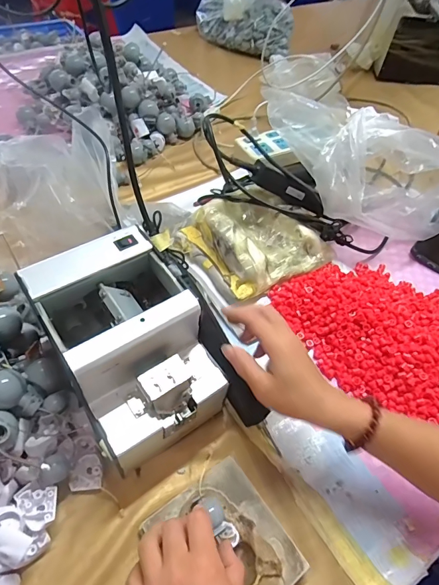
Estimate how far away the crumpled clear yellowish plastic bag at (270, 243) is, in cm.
55.0
